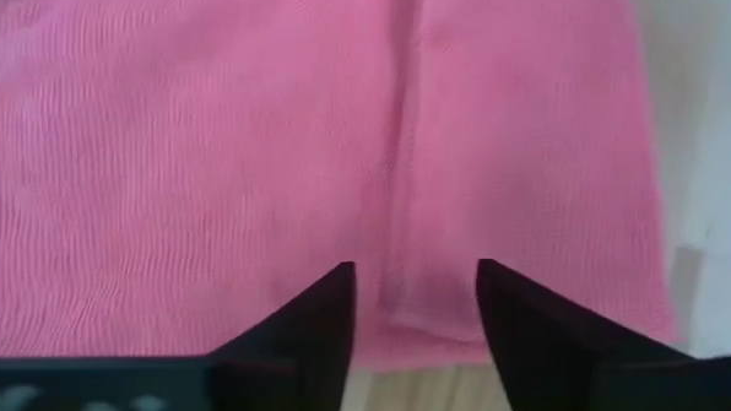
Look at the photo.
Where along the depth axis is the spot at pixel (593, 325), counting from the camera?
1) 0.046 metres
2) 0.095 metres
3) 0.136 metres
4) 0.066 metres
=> 4) 0.066 metres
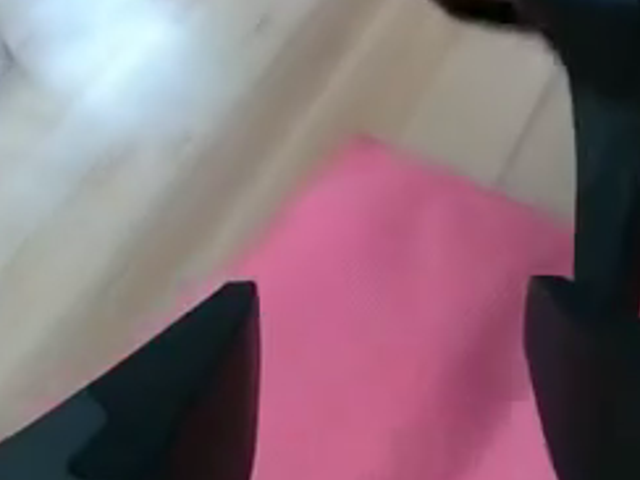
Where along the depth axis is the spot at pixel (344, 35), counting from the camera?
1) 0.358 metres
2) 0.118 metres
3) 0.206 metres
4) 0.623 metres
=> 1) 0.358 metres
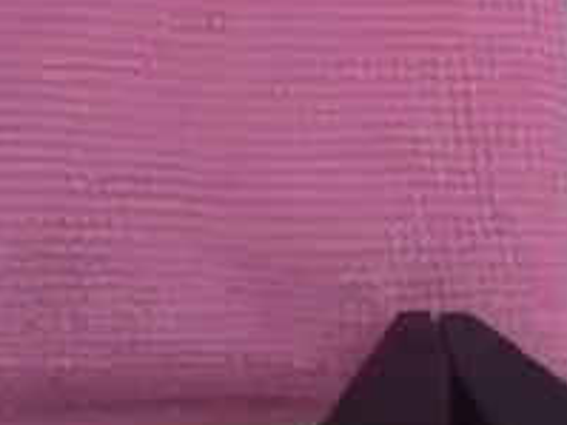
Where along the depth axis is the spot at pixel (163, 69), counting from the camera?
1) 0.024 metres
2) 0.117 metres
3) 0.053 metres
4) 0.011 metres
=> 2) 0.117 metres
